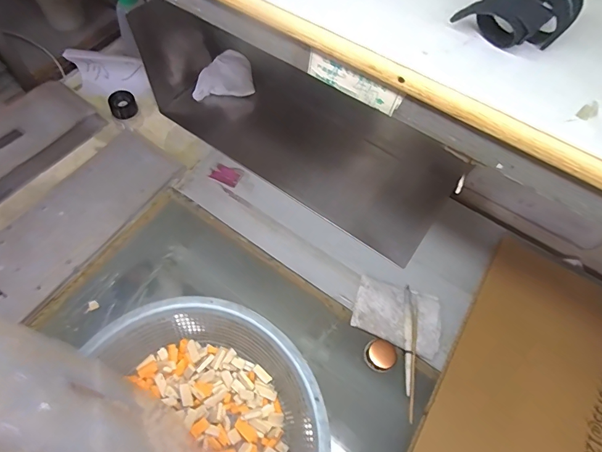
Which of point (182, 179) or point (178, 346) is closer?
point (178, 346)

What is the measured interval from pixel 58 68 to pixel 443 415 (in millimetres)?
772

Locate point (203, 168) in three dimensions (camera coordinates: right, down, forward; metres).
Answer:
(-0.152, -0.088, 0.574)

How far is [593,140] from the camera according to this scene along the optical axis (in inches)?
7.41

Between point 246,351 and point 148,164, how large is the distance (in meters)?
0.299

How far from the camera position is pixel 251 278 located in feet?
1.683

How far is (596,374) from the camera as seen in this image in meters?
0.474

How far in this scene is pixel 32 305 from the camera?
0.431 m

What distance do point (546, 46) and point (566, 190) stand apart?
0.253ft

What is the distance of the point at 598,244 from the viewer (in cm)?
54.2

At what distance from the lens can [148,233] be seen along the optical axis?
1.691 ft

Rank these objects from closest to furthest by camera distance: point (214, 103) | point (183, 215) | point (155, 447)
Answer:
point (155, 447) → point (183, 215) → point (214, 103)

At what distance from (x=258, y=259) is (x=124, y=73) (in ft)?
1.279

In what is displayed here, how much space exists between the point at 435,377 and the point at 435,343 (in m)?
0.040

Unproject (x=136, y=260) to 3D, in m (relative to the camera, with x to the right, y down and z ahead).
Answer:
(-0.224, 0.046, 0.494)

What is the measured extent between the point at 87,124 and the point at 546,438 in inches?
27.74

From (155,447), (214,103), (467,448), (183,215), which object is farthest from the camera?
(214,103)

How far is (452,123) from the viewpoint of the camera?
8.35 inches

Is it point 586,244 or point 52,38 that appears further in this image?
point 52,38

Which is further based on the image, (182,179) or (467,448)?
(182,179)

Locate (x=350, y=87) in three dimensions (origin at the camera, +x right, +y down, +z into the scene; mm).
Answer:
(29, -82, 229)

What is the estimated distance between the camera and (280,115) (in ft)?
2.177

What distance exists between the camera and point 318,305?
50.5 centimetres
